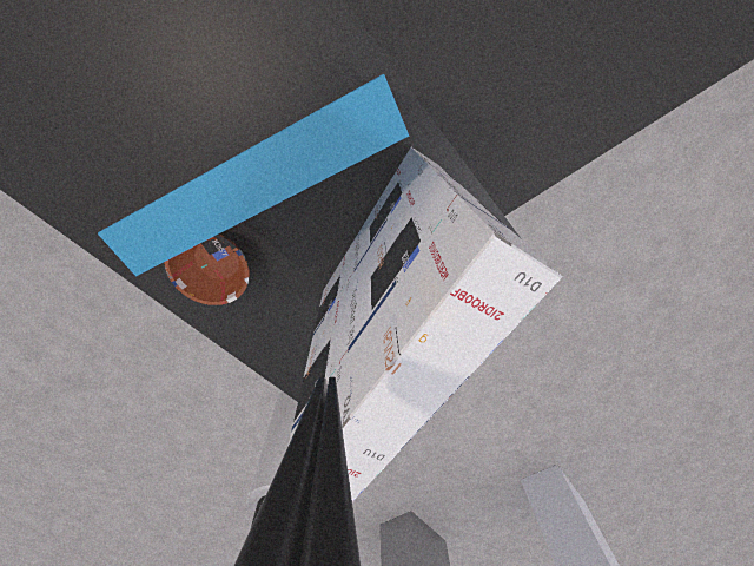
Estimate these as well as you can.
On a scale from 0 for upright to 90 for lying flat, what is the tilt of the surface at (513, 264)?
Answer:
90°
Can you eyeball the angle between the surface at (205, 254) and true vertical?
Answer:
90°
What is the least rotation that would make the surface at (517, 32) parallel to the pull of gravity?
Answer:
90°
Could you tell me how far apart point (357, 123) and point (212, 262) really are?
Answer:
26.0 cm
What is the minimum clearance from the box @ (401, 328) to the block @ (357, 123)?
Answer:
2.9 cm
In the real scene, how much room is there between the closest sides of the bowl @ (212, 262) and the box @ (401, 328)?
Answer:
7.6 cm
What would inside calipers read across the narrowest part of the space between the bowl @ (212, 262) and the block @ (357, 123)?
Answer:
1.6 cm
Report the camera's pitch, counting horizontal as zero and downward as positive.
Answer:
63°
